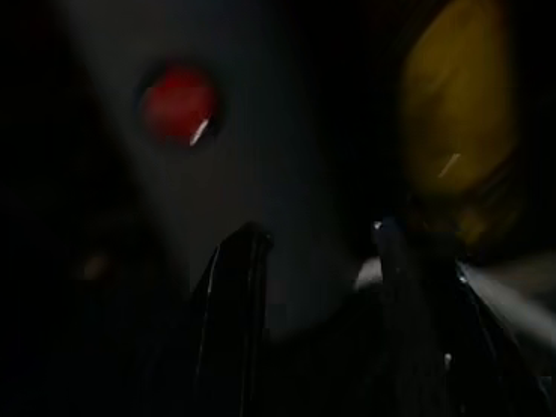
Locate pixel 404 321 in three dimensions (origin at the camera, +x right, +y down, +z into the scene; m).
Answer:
(0.018, 0.016, 0.089)

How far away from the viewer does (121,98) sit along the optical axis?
34.0 cm

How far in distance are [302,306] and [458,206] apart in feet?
0.47

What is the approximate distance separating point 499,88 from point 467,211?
9.1 cm

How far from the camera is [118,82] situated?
1.094ft

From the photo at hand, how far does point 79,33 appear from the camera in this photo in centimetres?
32.7

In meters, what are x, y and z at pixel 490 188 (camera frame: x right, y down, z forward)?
(0.153, -0.015, 0.446)

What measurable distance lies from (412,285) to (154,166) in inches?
11.02

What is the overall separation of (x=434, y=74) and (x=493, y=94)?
0.04 m

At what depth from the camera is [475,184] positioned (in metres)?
0.44

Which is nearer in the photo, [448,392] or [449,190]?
[448,392]

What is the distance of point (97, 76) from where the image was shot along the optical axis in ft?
1.11

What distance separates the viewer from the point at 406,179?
44.8 centimetres

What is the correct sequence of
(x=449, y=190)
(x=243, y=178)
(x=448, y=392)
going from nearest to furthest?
(x=448, y=392) → (x=243, y=178) → (x=449, y=190)

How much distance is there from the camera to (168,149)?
34.4cm

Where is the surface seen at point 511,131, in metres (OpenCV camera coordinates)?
(0.166, -0.055, 0.436)

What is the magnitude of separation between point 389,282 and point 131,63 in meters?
0.26

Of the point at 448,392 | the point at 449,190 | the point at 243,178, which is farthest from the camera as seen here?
the point at 449,190

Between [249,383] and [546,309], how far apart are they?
0.39 metres

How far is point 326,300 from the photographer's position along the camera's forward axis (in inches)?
15.71

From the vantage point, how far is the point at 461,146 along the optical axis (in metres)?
0.43

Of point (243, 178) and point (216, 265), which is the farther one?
point (243, 178)
